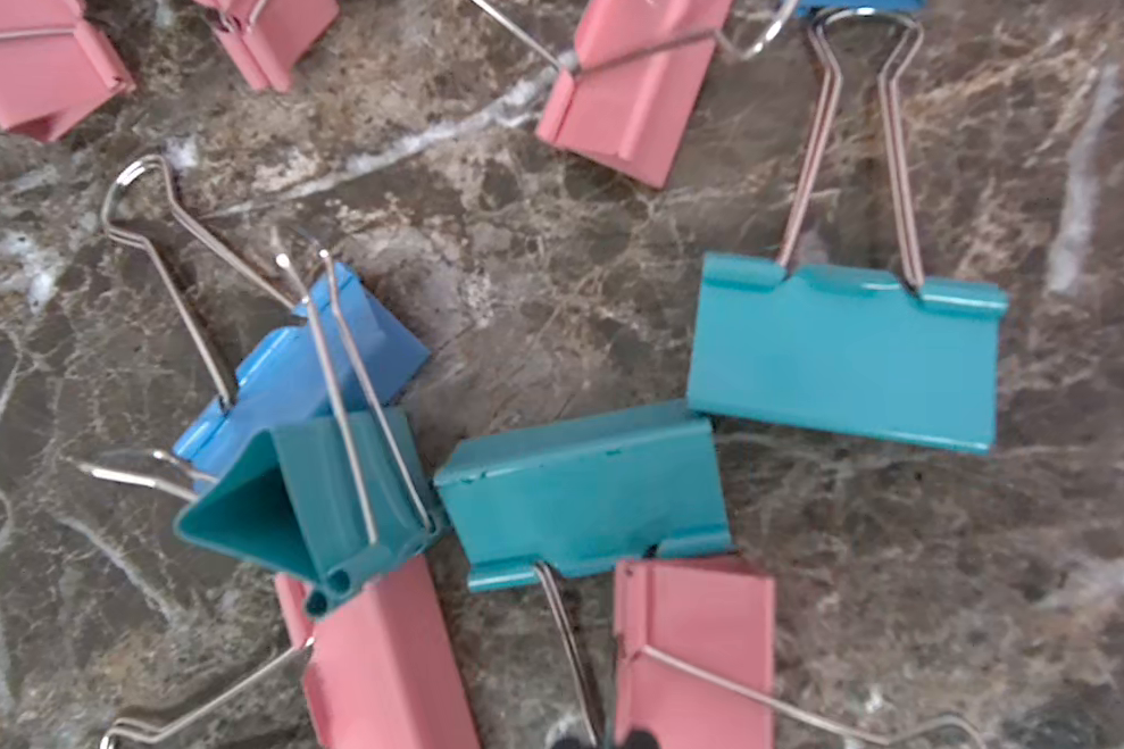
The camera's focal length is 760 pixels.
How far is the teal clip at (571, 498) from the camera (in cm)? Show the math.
True size ≈ 5.0 cm
Opposite edges: (449, 521), (718, 472)
Size in the image = sqrt((718 - 449)^2 + (521 - 472)^2) = 273 px
Distance = focal length * true size / size in the image = 760 * 5.0 / 273 = 13.9 cm
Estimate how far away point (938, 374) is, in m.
0.129
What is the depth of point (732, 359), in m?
0.134
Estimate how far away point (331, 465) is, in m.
0.124
